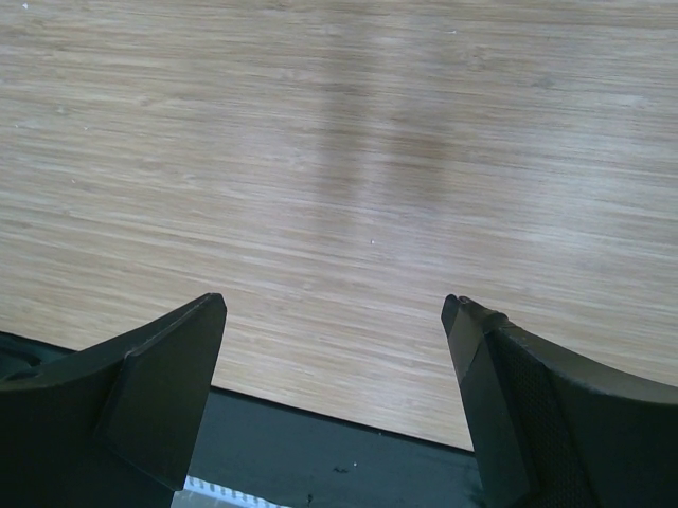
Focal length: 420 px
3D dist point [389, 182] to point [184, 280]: 17cm
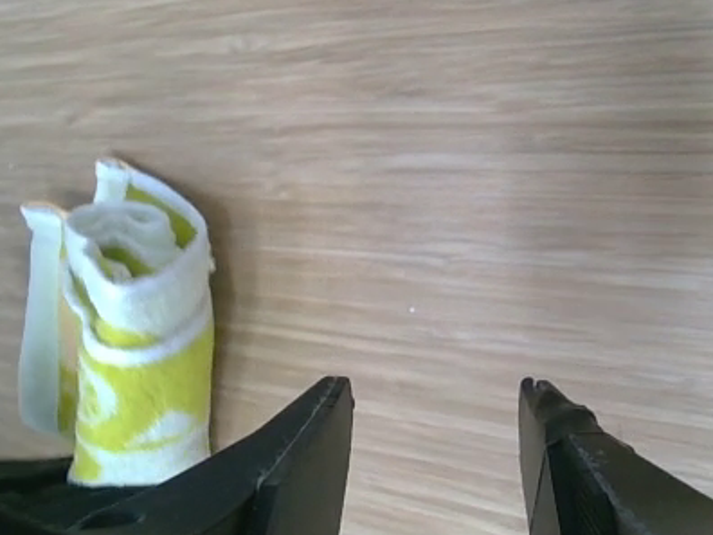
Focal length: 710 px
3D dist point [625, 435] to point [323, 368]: 12cm
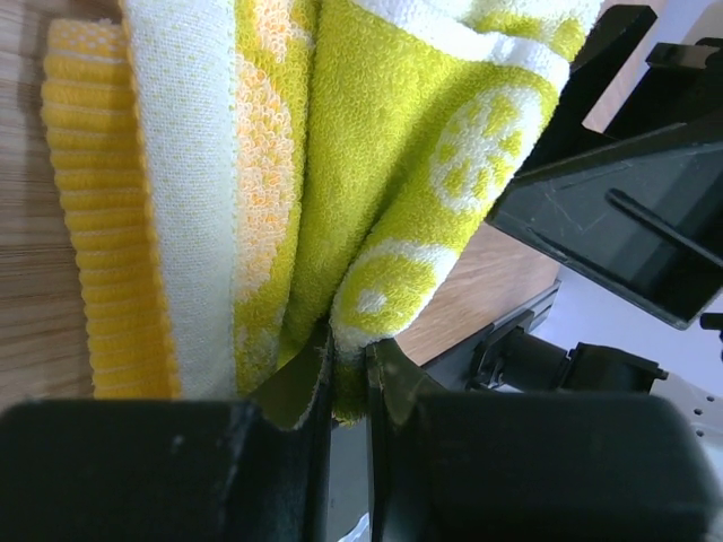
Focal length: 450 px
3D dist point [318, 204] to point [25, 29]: 7cm
